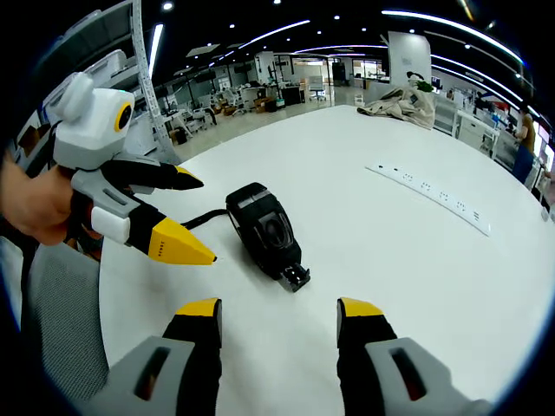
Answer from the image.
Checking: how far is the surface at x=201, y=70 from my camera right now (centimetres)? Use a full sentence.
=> The surface at x=201, y=70 is at a depth of 403.0 cm.
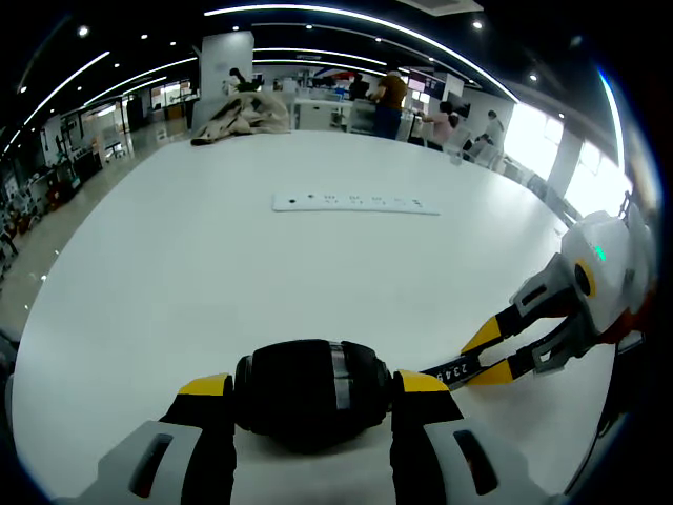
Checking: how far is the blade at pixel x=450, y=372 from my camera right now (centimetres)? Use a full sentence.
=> The blade at pixel x=450, y=372 is at a depth of 15.2 cm.
